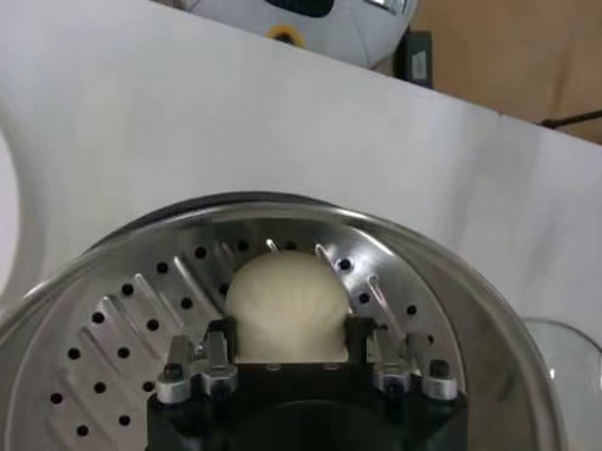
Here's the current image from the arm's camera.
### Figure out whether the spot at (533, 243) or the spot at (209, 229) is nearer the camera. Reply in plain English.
The nearer one is the spot at (209, 229).

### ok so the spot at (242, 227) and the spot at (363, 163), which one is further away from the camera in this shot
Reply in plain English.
The spot at (363, 163) is the farther one.

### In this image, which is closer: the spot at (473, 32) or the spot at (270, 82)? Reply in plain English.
The spot at (270, 82) is closer.

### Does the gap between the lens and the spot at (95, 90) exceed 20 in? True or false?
False.

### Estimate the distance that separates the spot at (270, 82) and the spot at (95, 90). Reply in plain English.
Estimated: 6.0 in.

